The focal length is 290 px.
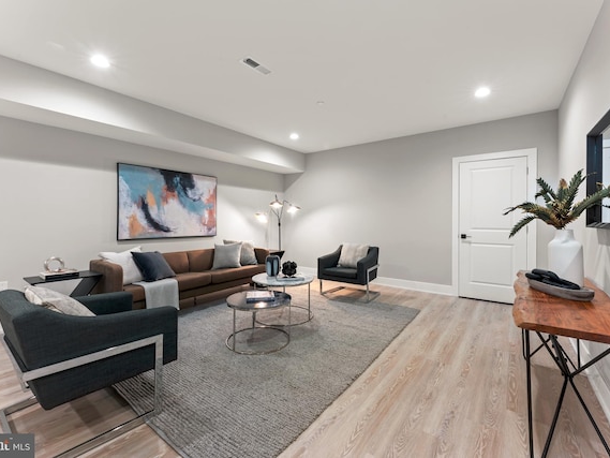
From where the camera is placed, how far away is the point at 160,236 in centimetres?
427

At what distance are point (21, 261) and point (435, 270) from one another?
550 centimetres

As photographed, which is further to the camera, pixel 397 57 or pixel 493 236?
pixel 493 236

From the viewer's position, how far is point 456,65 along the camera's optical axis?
2746 mm

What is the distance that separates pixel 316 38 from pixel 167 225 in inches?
132

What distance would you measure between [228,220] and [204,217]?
570 mm

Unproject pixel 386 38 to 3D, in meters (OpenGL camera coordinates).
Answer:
(0.66, 1.54, -2.32)

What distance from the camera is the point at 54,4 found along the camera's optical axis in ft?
6.41

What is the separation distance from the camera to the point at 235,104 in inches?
143

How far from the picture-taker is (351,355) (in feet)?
8.46

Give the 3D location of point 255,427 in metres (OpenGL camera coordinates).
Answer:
(-0.29, -1.16, -1.67)

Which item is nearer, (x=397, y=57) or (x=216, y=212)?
(x=397, y=57)

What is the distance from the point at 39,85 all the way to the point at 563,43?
4737mm

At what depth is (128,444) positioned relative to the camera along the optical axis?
154 centimetres

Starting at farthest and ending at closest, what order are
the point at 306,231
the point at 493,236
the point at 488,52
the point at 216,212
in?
1. the point at 306,231
2. the point at 216,212
3. the point at 493,236
4. the point at 488,52

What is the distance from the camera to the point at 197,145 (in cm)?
414

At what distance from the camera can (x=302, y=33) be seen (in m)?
2.27

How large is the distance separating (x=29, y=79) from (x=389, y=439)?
4.17m

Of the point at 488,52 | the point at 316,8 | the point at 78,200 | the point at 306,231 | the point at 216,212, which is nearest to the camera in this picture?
the point at 316,8

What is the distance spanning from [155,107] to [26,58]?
4.03 ft

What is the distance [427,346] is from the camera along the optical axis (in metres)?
2.76

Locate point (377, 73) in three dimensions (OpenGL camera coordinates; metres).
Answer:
(0.73, 1.56, -2.88)

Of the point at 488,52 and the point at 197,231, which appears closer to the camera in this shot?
the point at 488,52
